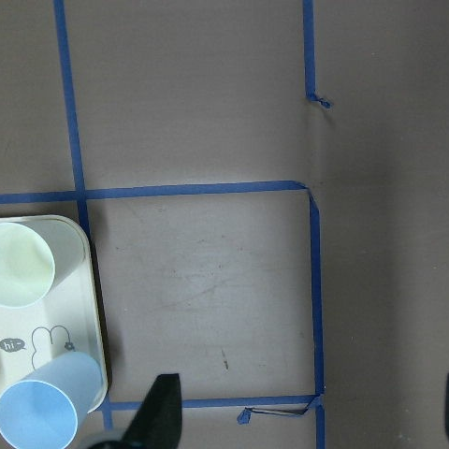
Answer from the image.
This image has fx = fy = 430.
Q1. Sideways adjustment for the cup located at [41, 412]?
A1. For the cup located at [41, 412]: 26.3 cm to the left.

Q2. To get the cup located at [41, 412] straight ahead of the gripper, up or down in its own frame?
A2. In the gripper's frame, pointing straight at the cup located at [41, 412] requires the gripper to move down.

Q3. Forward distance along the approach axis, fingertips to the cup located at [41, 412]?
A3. The cup located at [41, 412] is 26.4 cm ahead.

